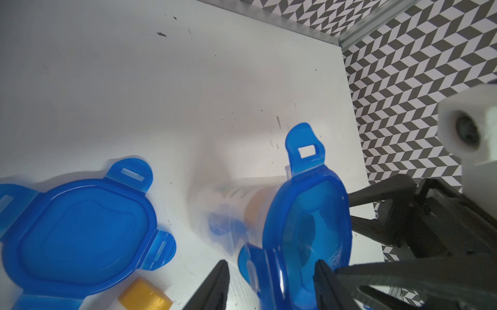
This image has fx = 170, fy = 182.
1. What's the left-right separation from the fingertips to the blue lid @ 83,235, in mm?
Left by 149 mm
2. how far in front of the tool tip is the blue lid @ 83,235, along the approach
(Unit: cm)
4 cm
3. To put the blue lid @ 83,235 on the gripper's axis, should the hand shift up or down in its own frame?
Down
